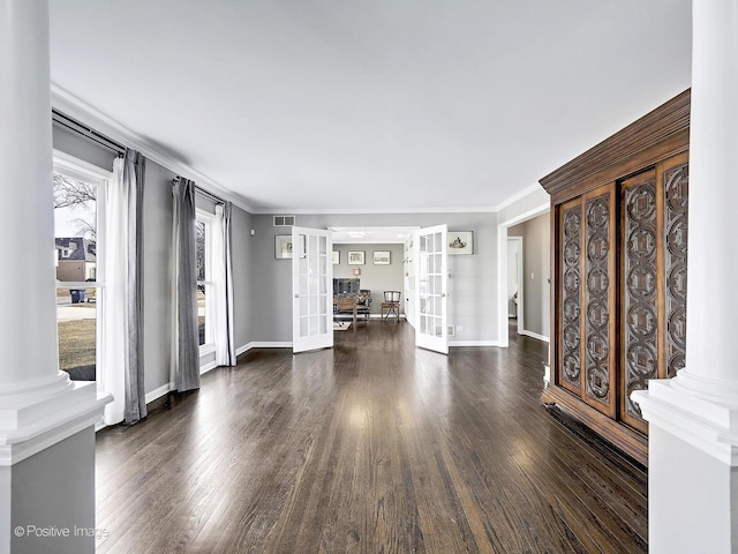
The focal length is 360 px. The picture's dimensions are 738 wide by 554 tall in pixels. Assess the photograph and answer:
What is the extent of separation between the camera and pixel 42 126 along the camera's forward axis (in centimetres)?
114

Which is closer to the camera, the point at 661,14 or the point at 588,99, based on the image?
the point at 661,14

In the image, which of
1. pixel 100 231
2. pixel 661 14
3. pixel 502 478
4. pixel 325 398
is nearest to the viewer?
pixel 661 14

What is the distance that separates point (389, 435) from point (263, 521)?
1.14 m

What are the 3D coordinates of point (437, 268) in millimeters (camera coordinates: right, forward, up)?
(1110, 5895, 140)

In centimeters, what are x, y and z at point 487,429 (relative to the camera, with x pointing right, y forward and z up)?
(90, 277, -116)

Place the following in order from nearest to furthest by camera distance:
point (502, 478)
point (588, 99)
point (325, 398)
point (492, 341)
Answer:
point (502, 478) < point (588, 99) < point (325, 398) < point (492, 341)

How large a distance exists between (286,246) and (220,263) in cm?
147

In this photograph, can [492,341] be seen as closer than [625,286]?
No

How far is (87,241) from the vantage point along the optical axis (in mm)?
2844

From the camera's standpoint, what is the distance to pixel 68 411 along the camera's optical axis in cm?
115

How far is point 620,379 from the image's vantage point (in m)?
2.46

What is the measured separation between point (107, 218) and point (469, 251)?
16.4 ft

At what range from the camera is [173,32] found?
1.77 m

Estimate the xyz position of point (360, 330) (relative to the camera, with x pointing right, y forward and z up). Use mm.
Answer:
(-194, 8172, -1203)

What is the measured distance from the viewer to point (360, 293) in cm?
1068

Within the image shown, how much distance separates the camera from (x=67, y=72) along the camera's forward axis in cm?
212

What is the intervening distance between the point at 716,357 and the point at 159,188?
4145mm

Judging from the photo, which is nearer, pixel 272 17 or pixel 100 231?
pixel 272 17

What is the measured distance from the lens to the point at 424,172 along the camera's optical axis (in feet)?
13.5

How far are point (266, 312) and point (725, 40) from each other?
6.00m

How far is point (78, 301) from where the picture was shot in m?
2.78

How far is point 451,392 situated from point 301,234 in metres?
3.34
